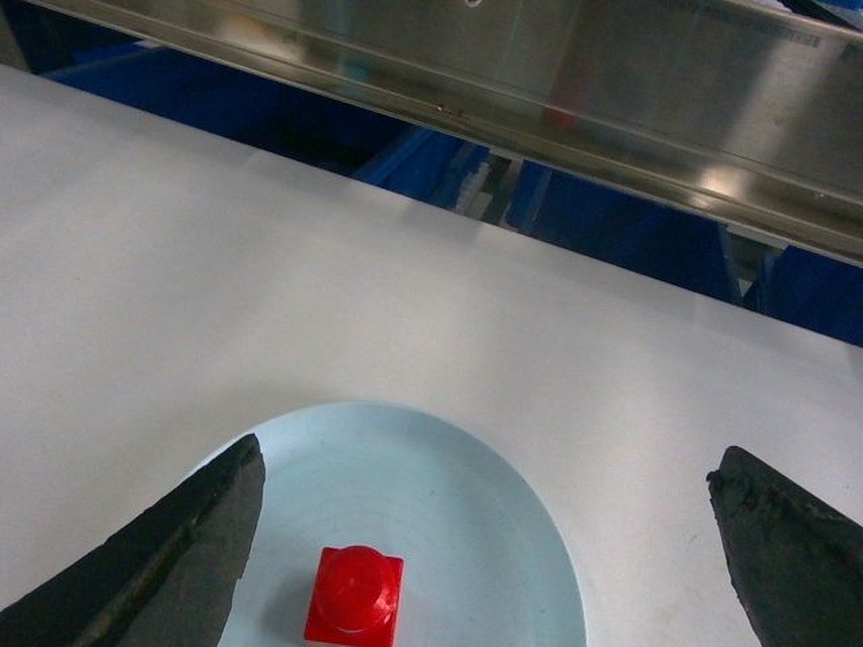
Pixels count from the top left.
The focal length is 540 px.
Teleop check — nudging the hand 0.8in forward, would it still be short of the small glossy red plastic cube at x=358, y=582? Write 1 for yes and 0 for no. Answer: 1
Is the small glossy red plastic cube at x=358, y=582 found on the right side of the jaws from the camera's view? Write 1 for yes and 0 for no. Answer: 0
